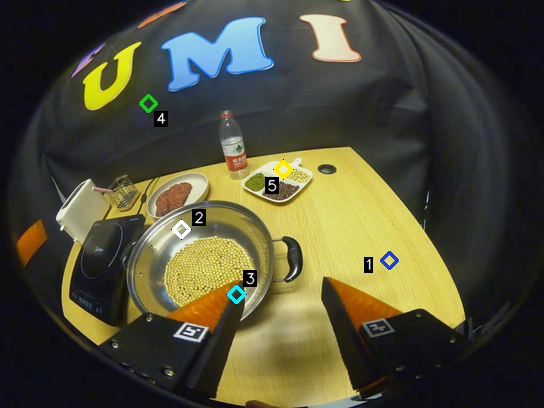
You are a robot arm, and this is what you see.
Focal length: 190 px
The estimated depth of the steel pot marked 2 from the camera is 34.8 cm.
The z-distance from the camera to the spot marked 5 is 52.1 cm.
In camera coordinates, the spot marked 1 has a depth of 26.2 cm.
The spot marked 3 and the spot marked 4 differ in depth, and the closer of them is the spot marked 3.
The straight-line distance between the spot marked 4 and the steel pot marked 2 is 52.9 cm.
